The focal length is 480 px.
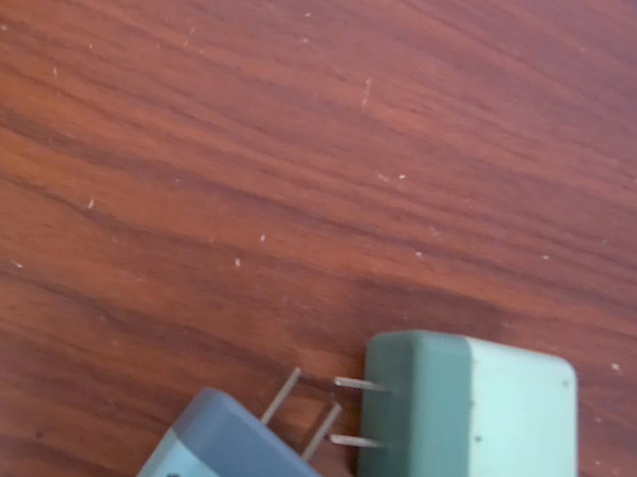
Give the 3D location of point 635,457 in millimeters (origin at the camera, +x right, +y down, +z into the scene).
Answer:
(96, 65, 175)

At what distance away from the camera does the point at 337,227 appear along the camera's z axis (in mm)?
150

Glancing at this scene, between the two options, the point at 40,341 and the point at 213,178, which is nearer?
the point at 40,341

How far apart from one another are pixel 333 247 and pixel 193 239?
0.042m

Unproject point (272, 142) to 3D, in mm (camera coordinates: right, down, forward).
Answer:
(-15, -26, 147)

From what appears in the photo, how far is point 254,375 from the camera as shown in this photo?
131 mm

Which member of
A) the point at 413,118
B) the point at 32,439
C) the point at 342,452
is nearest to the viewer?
the point at 32,439

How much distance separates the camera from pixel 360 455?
136 mm

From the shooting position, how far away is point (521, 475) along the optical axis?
12.6 centimetres

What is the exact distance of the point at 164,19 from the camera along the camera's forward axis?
14.1 cm

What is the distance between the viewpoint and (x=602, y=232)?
7.43 inches

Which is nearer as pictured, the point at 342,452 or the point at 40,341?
the point at 40,341

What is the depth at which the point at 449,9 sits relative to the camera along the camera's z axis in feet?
0.602

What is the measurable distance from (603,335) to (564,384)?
0.053 meters

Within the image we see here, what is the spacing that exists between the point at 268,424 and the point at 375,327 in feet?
0.135

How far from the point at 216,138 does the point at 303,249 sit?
39 mm

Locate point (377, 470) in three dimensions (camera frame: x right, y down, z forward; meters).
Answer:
(0.014, 0.055, 0.128)

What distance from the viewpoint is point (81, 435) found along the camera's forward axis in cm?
10.9

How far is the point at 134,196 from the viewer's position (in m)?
0.126

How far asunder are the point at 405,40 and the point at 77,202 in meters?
0.118

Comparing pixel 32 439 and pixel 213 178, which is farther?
pixel 213 178

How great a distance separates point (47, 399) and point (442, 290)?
0.117 meters

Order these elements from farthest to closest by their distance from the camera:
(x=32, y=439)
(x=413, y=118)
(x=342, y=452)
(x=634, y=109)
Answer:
1. (x=634, y=109)
2. (x=413, y=118)
3. (x=342, y=452)
4. (x=32, y=439)
